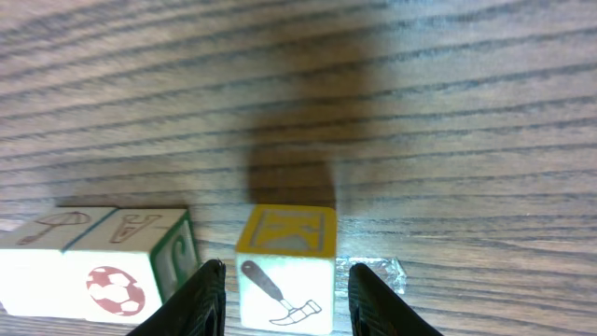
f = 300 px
Relative to the camera, the spot at pixel (196, 206) sits at a depth of 11.9 cm.
The spot at pixel (584, 224) appears at a camera distance of 10.4 cm.
The distance from the spot at pixel (329, 165) to the spot at pixel (199, 100) is 5.0 cm.
